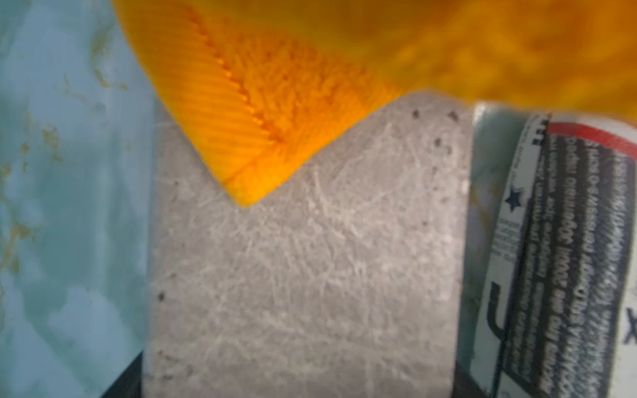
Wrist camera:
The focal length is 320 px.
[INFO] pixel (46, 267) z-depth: 11.6 centimetres
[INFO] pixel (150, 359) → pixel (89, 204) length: 7.6 centimetres
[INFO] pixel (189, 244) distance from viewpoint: 6.3 centimetres
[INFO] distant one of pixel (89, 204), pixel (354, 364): pixel (89, 204)
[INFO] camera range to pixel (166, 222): 6.2 centimetres
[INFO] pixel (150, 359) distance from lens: 6.7 centimetres
